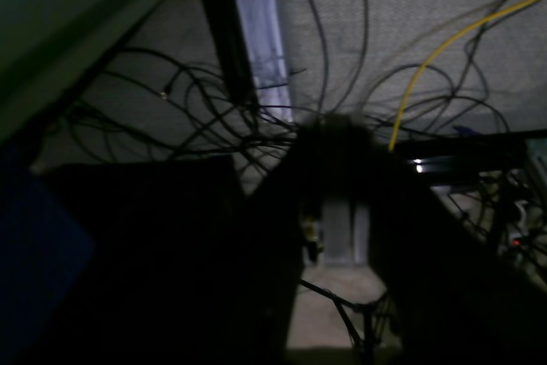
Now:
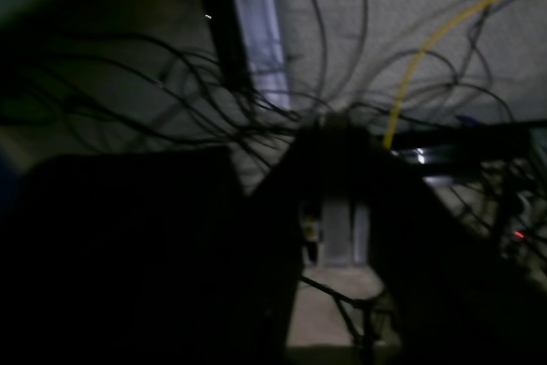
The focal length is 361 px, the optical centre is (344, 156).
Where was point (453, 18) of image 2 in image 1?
[451, 34]
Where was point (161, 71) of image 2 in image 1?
[166, 84]
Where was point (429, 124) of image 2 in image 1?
[427, 134]
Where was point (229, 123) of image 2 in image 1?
[233, 134]
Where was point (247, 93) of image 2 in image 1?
[250, 106]
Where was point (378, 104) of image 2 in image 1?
[378, 116]
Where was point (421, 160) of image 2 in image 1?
[419, 169]
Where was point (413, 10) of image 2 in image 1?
[412, 26]
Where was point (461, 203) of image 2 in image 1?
[459, 210]
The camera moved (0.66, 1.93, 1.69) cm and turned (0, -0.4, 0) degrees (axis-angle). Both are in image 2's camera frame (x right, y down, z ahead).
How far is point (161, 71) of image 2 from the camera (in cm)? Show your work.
Same point in image 1: (166, 84)
Lens distortion: small
Corrected for the turn = (166, 84) rotated by (0, 0.4, 0) degrees = (169, 84)
Disparity in y = 84 − 71 = 13 px
Pixels from centre = 84 − 156 = -72 px
Depth = (focal length × move down − pixels from centre × move ahead) / disparity = (361 × 1.93 − (-72) × 1.69) / 13 = (696.73 − (-121.68)) / 13 = 818.41 / 13 = 63.0 cm
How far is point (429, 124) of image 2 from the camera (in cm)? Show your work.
Same point in image 1: (427, 134)
Lens distortion: small
Corrected for the turn = (427, 134) rotated by (0, 0.4, 0) degrees = (430, 134)
Disparity in y = 134 − 124 = 10 px
Pixels from centre = 134 − 156 = -22 px
Depth = (focal length × move down − pixels from centre × move ahead) / disparity = (361 × 1.93 − (-22) × 1.69) / 10 = (696.73 − (-37.18)) / 10 = 733.91 / 10 = 73.4 cm
